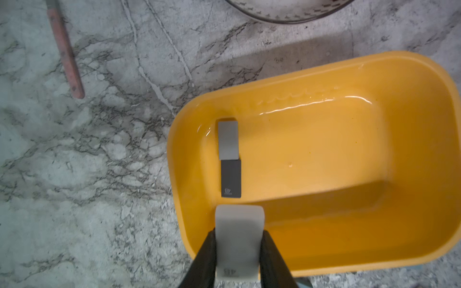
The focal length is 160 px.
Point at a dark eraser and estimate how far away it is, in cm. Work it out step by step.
Pixel: (231, 166)
Edge pixels: (230, 160), (231, 197)
Size in the image = √((231 − 230)² + (197 − 160)²) = 37 px
True size ≈ 4.3 cm
Distance from the camera = focal length × true size / size in the image = 160 × 4.3 / 37 = 18.6 cm
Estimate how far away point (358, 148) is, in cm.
18.6
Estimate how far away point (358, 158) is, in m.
0.187
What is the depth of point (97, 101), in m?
0.225
